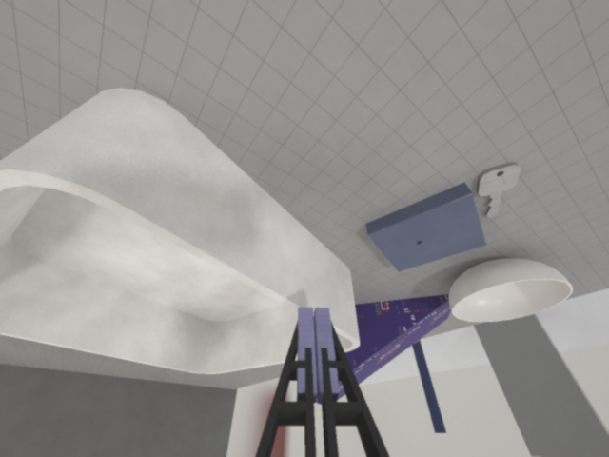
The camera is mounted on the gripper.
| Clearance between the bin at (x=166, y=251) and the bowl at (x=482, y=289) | 9 centimetres |
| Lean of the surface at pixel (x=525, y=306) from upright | 8° |
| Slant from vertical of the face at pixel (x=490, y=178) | 89° |
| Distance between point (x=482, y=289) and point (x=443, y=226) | 7 centimetres |
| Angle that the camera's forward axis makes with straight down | 49° |
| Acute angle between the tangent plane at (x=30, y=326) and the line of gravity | 0° |
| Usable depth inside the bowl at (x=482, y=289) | 3 centimetres |
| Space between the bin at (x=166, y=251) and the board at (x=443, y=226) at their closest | 4 centimetres |
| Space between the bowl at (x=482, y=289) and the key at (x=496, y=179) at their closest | 5 centimetres |
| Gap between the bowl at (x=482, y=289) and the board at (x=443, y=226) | 3 centimetres |
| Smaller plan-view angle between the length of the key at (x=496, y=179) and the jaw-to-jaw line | 64° |
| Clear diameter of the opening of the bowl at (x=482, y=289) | 9 centimetres |
